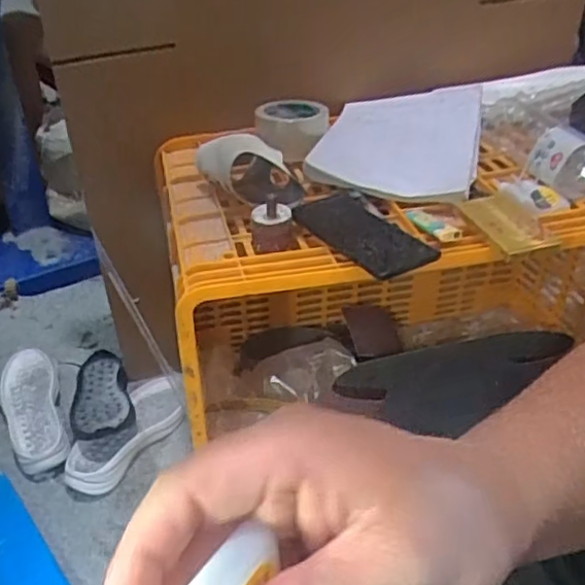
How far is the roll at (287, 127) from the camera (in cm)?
82.2
